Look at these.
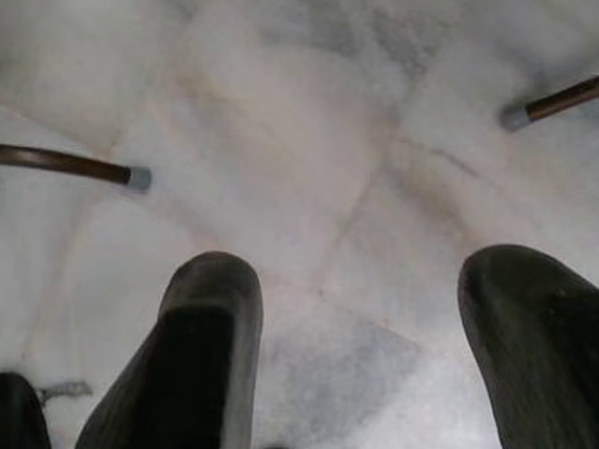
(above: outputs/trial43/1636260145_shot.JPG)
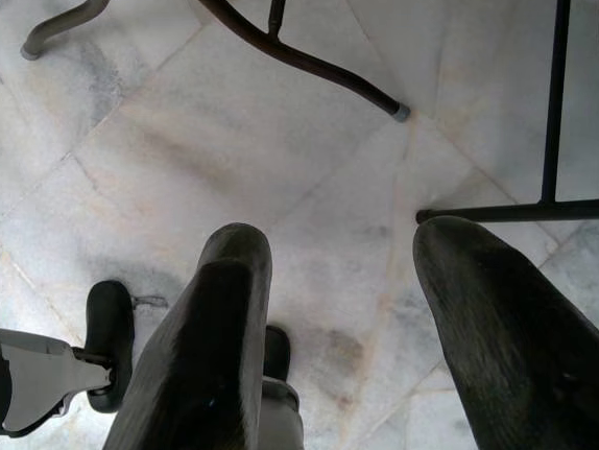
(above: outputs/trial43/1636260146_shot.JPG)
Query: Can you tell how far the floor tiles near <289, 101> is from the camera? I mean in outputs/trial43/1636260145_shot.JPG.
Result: 27.2 in
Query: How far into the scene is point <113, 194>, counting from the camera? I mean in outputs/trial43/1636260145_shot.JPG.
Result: 26.2 in
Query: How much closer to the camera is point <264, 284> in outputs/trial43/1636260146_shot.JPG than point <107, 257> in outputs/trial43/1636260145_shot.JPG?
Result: 21.9 in
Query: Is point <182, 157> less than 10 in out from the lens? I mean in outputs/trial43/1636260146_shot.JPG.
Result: no
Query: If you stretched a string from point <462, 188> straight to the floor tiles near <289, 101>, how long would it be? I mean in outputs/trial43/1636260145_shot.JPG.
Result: 8.6 in
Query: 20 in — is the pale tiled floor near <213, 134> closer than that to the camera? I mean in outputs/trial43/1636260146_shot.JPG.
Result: no
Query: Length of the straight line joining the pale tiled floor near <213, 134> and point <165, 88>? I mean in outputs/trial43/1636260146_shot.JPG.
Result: 4.4 in
